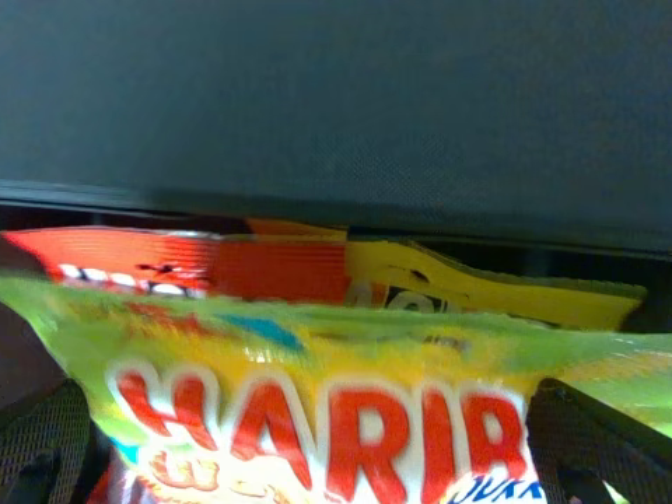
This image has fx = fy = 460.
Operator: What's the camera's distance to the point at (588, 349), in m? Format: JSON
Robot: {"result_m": 0.094}
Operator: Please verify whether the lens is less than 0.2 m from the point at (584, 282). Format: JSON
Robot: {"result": true}
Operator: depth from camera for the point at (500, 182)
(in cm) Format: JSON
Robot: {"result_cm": 10.9}
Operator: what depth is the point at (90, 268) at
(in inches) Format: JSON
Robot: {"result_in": 5.5}
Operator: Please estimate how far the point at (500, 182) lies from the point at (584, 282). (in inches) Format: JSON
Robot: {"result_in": 1.6}
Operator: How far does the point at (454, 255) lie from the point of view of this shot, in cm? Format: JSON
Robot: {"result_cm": 12.8}
